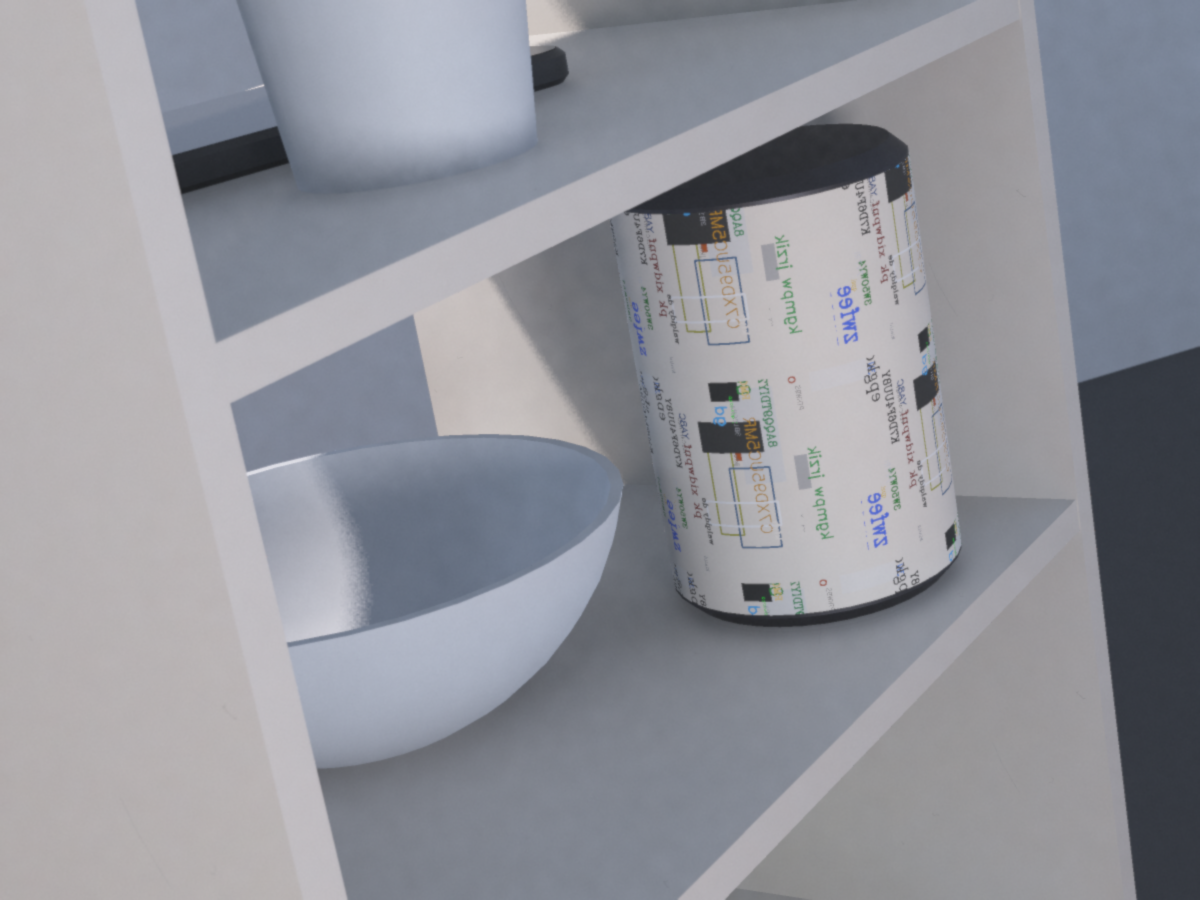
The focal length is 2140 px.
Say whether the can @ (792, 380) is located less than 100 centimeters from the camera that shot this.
yes
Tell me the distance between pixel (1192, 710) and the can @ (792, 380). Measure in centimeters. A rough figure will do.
258 centimeters
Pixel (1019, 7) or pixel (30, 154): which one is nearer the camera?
pixel (30, 154)
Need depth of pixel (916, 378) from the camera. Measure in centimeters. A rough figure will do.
51 centimeters
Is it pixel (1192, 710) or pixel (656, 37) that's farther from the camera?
pixel (1192, 710)
